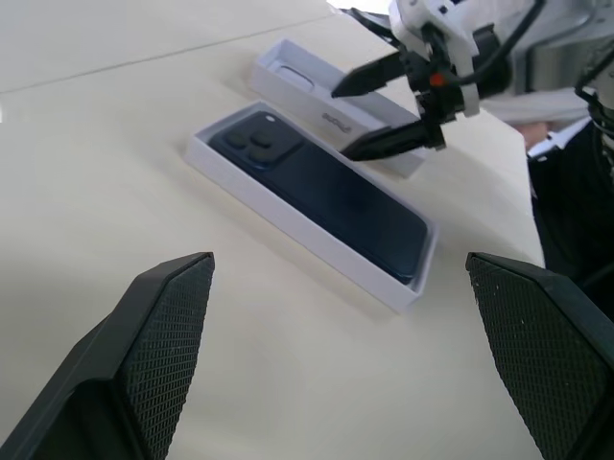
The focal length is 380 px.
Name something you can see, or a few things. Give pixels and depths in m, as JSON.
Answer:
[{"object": "white box", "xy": [288, 217], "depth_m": 0.231}]

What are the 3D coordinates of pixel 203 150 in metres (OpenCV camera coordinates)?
(-0.063, -0.050, 0.230)

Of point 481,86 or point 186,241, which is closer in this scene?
point 186,241

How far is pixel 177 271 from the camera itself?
0.265 feet

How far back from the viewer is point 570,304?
2.66 inches

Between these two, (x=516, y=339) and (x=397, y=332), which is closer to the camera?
(x=516, y=339)

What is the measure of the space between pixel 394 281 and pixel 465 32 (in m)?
0.171

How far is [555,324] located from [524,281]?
0.012 meters

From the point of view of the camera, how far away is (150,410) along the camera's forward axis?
0.211ft

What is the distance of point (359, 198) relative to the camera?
0.259 metres

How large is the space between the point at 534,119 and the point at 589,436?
3.265ft

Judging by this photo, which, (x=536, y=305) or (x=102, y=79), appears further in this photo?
(x=102, y=79)

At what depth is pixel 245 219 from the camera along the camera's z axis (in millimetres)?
234

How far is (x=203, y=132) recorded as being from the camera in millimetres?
233

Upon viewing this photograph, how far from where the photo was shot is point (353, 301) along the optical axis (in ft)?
0.761

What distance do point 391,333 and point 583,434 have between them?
170mm

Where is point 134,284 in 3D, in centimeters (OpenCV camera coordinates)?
(-3.4, 1.0, 7.4)

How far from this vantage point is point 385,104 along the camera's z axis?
379 millimetres
